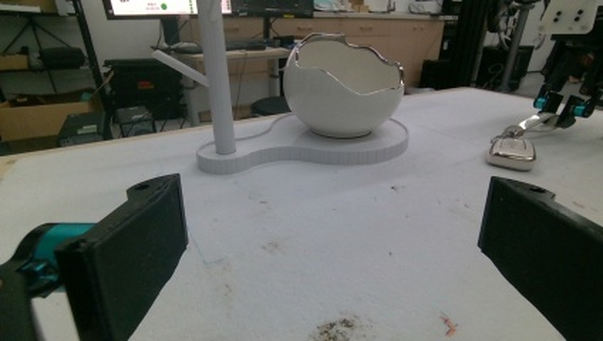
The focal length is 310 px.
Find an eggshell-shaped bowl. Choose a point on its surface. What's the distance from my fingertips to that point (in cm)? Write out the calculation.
Where the fingertips would meet: at (328, 191), depth ≈ 11.4 cm
Eggshell-shaped bowl: at (340, 95), depth ≈ 30.0 cm
Forward = object depth - fingertip depth = 30.0 - 11.4 = 18.6 cm
Right of the fingertips ≈ 2.8 cm
Down from the fingertips ≈ -8.0 cm
Distance = sqrt(forward^2 + right^2 + down^2) = sqrt(18.6^2 + 2.8^2 + (-8.0)^2) = 20.4 cm
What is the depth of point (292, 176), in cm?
29.3
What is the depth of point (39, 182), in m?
0.28
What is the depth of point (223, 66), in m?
0.27
